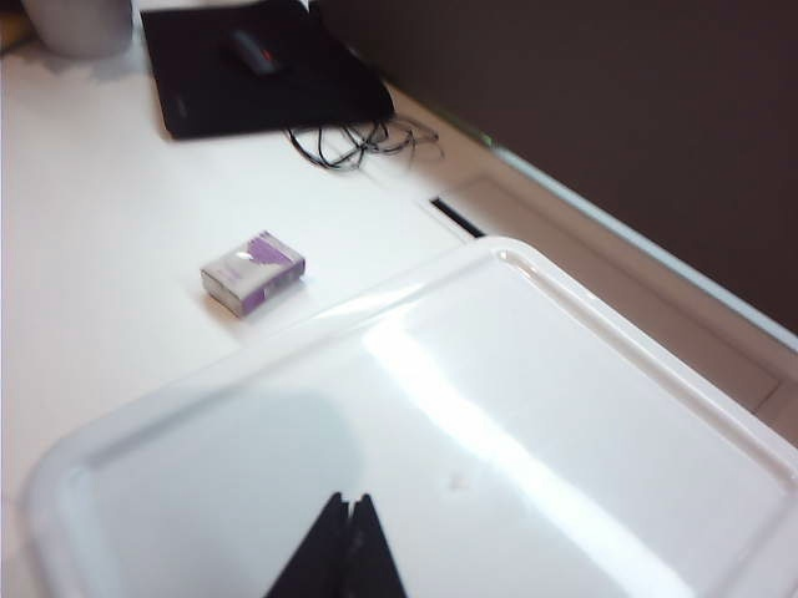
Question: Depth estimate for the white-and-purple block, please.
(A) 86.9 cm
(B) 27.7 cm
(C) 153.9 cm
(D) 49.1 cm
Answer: D

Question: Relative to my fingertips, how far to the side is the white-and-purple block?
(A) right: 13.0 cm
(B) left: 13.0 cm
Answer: B

